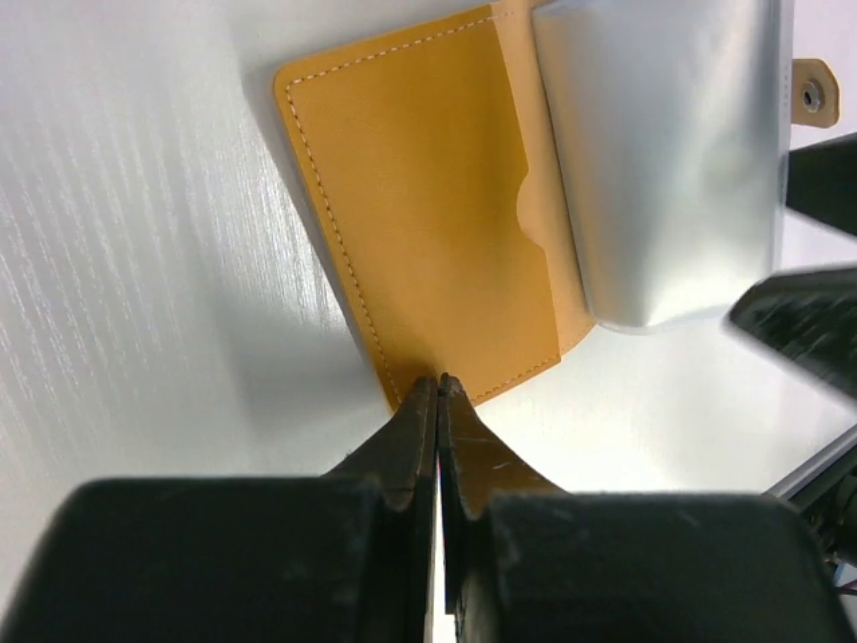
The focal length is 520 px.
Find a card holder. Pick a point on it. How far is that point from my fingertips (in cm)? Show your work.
Where the fingertips would meet: pixel (438, 389), depth ≈ 14.9 cm
Card holder: pixel (418, 126), depth ≈ 12.9 cm
Forward = object depth - fingertip depth = 12.9 - 14.9 = -2.0 cm
Right of the fingertips ≈ -0.5 cm
Down from the fingertips ≈ -6.7 cm
Total distance = √(forward² + right² + down²) = √((-2.0)² + (-0.5)² + (-6.7)²) = 7.0 cm
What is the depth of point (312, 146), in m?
0.12
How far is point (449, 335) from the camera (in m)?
0.15
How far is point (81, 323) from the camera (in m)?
0.10
